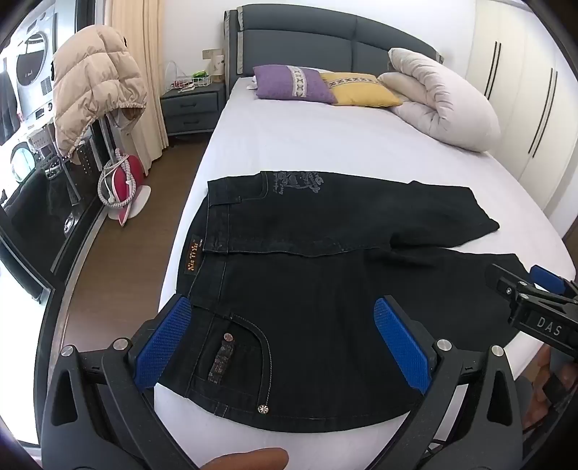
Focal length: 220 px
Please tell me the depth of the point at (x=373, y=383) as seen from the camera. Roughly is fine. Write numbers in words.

Twenty-three centimetres.

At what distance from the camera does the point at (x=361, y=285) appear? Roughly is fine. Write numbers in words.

Thirty-three centimetres.

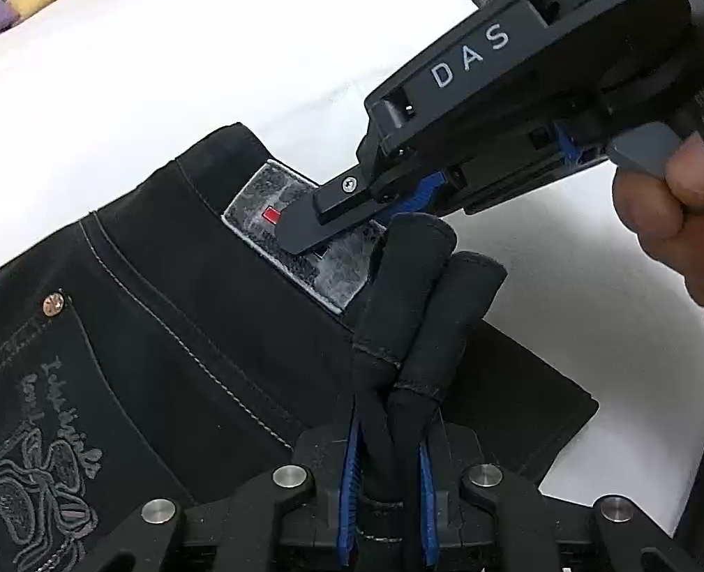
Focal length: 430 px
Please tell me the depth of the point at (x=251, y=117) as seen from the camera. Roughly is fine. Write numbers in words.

Thirty centimetres.

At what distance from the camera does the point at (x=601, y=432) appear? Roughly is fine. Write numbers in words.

Sixteen centimetres.

